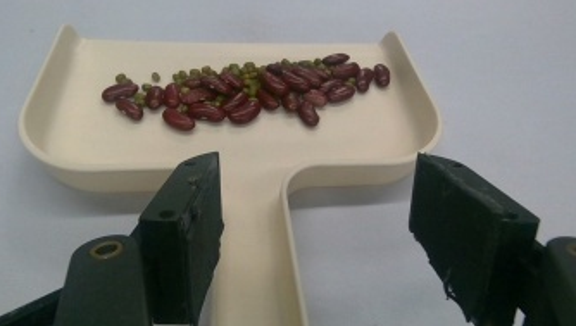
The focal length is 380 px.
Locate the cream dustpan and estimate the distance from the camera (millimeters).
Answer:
(242, 138), 170 millimeters

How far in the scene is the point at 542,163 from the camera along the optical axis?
180 mm

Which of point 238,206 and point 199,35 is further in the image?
point 199,35

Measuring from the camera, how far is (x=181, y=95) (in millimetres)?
177

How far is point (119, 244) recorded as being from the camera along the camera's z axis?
0.068 metres

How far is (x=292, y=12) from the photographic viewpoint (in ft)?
0.798

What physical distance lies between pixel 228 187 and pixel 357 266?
60 mm

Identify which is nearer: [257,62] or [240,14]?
[257,62]

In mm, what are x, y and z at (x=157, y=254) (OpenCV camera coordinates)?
(-25, 17, 70)

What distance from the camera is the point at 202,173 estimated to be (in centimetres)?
8.9

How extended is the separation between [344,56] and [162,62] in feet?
0.314

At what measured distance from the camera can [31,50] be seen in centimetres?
19.7

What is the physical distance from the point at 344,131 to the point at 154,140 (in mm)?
87

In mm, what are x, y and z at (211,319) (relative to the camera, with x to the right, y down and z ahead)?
(-24, 50, 117)

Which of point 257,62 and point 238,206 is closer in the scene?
point 238,206

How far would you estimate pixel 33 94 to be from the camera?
0.149m

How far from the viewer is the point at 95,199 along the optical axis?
0.144 meters

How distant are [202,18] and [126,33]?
0.046 m
